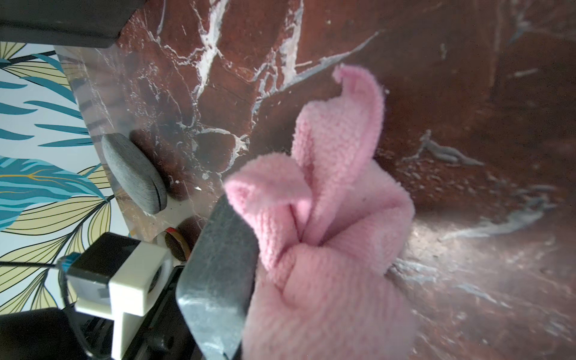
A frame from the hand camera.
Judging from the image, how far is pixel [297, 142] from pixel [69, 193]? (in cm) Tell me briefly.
From pixel [297, 142] to pixel [69, 193] it is 74.2 centimeters.
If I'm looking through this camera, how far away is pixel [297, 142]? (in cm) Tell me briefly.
Along the camera's viewing axis, pixel [297, 142] is 7.6 centimeters out.
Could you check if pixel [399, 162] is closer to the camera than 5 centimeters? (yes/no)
no
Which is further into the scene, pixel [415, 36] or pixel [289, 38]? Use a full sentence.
Comparing pixel [415, 36] with pixel [289, 38], the object at greater depth is pixel [289, 38].
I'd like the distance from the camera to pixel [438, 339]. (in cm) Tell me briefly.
The photo places pixel [438, 339] at a depth of 11.4 centimeters.
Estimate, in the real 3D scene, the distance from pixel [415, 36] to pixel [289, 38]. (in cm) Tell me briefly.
The distance of pixel [415, 36] from pixel [289, 38] is about 6.3 centimeters.
